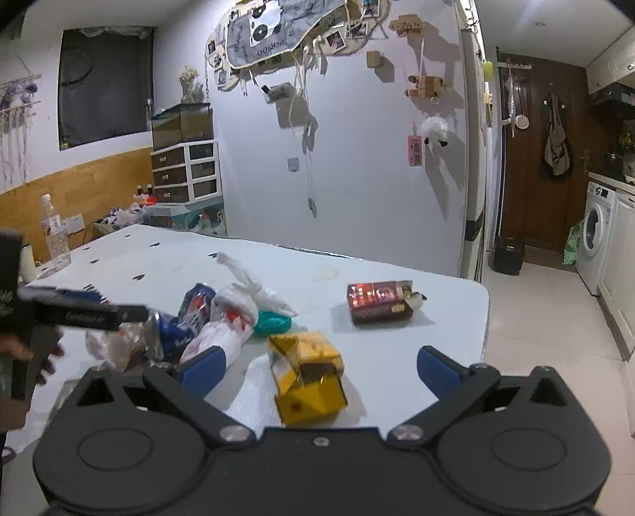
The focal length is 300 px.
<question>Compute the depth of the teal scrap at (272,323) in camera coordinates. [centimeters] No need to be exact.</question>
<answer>33 centimeters.</answer>
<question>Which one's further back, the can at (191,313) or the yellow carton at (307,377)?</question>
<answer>The can.</answer>
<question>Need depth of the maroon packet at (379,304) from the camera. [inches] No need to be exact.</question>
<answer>13 inches.</answer>
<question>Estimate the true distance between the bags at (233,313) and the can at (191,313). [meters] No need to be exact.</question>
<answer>0.05 meters.</answer>
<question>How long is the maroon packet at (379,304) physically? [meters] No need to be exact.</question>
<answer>0.09 meters.</answer>
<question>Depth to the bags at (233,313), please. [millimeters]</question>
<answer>305 millimeters.</answer>
